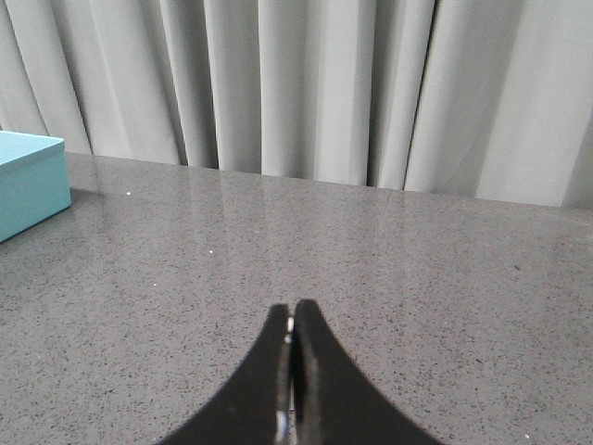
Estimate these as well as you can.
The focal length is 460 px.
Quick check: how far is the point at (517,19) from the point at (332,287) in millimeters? Roughly 441 millimetres.
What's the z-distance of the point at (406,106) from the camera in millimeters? Roughly 675 millimetres from the viewpoint.
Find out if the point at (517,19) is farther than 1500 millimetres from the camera Nope.
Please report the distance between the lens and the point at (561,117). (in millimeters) The point at (561,117) sits about 624 millimetres away.
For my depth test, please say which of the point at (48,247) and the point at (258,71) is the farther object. The point at (258,71) sits farther back.
